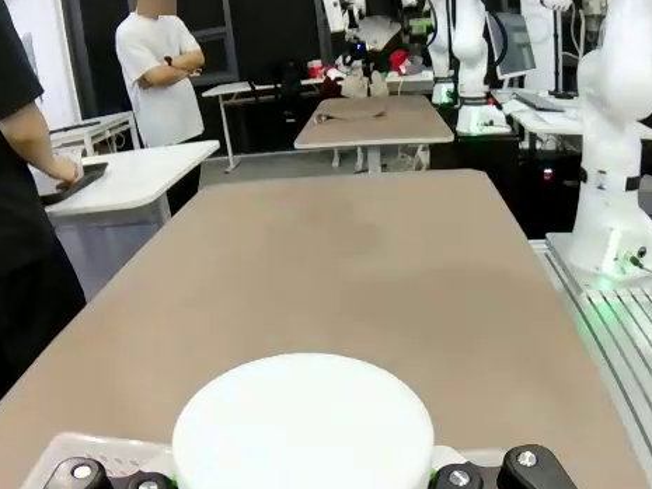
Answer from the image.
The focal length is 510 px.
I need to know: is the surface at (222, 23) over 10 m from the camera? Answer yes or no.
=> no
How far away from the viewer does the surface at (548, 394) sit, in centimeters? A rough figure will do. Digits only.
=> 40
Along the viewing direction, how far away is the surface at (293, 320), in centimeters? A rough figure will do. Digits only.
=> 54
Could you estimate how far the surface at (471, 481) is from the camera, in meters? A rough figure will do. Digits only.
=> 0.10
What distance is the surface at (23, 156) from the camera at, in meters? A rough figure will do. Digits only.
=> 0.92
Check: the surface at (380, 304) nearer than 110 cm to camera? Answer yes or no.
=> yes
